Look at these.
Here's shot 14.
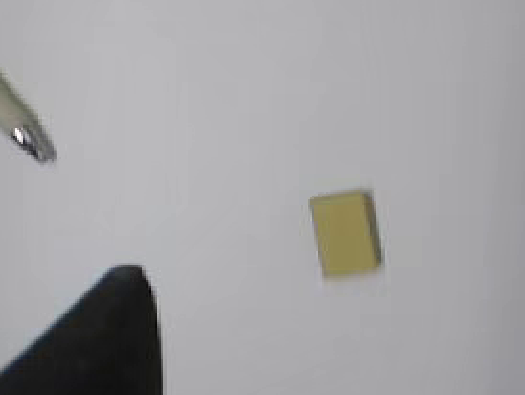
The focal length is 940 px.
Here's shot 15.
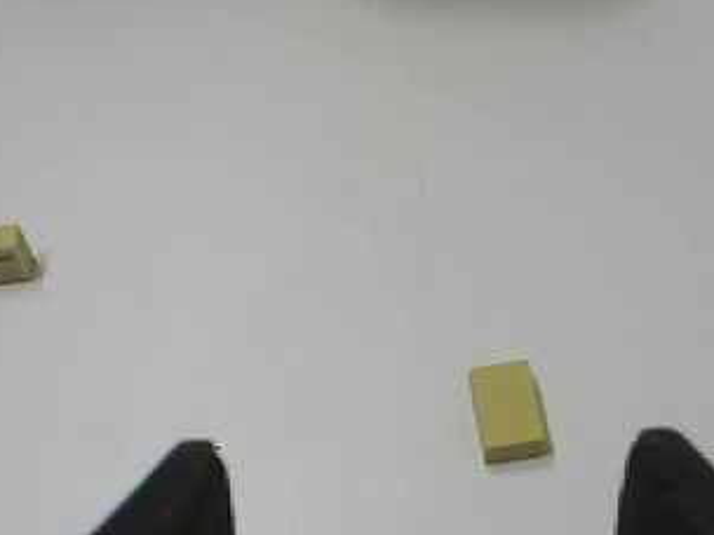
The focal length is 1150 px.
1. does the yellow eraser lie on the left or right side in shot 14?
right
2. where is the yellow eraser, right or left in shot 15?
right
